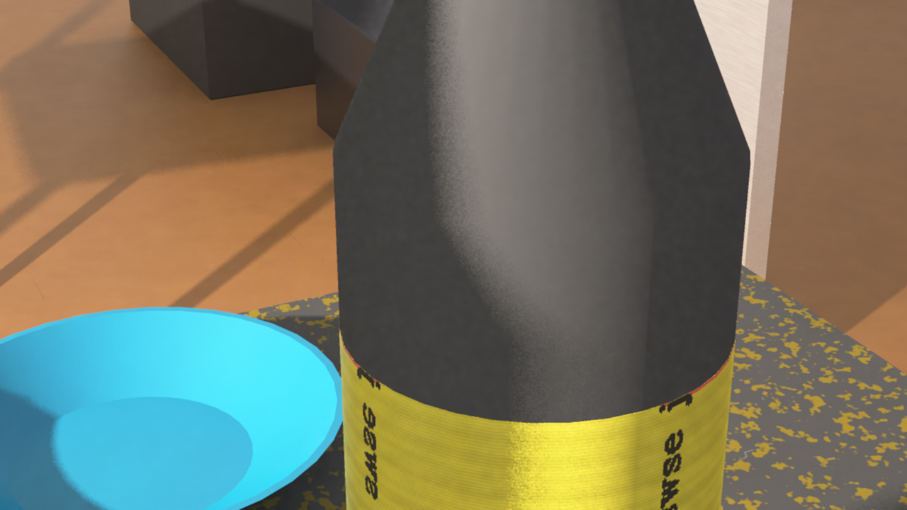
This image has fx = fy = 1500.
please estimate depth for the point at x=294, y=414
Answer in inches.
around 20.4 inches
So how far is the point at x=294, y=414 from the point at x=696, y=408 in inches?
around 10.6 inches
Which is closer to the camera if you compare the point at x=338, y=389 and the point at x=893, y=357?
the point at x=338, y=389
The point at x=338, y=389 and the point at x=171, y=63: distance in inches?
around 97.2 inches
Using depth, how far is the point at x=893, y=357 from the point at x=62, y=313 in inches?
around 41.8 inches
